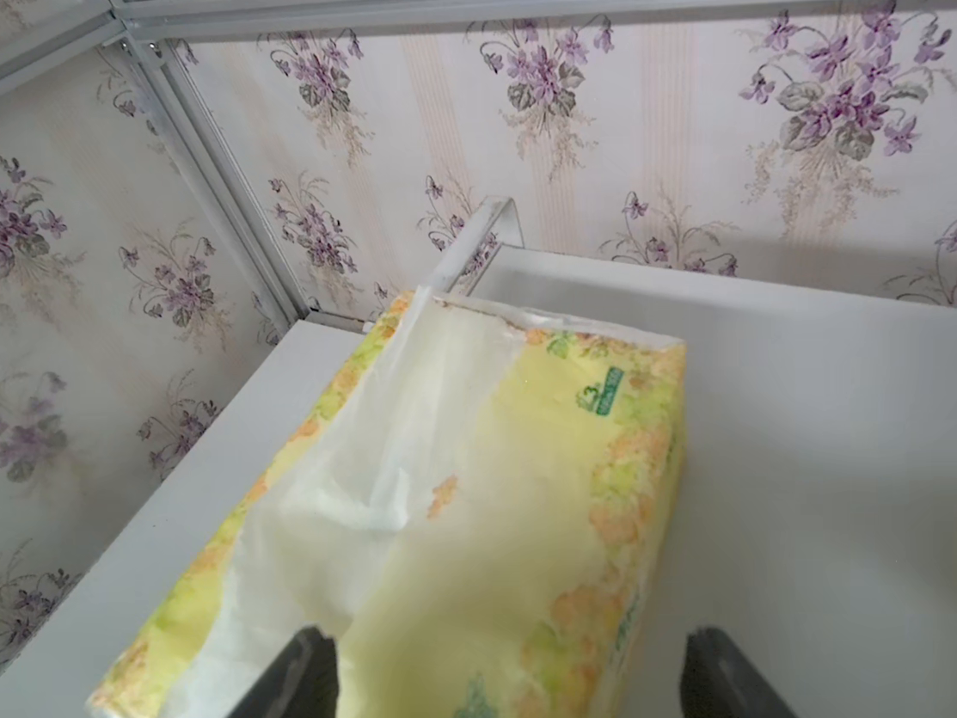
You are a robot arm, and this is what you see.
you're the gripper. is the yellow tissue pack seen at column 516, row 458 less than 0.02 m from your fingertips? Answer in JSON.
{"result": false}
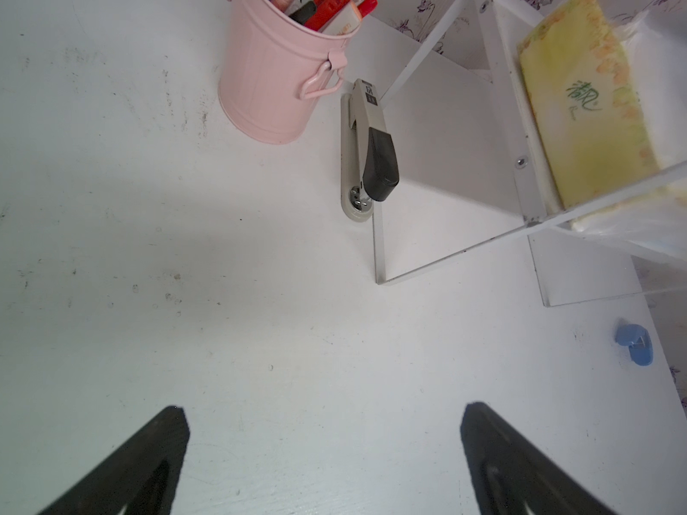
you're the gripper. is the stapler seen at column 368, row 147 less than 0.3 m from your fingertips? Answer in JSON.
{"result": true}
